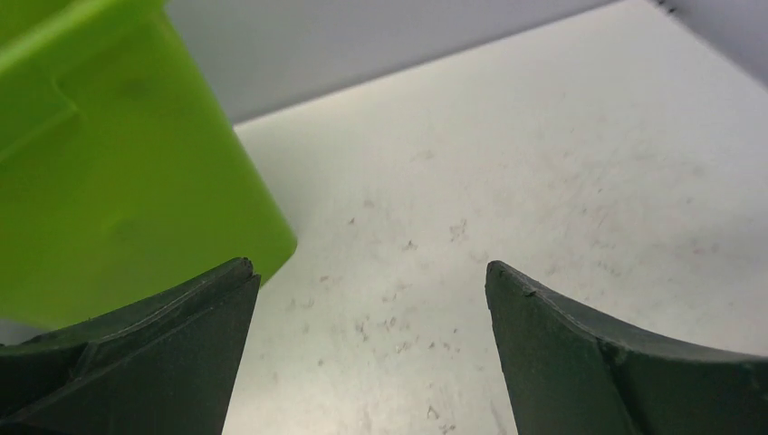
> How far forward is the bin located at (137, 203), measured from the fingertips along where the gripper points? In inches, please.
around 5.2 inches
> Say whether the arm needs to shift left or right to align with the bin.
left
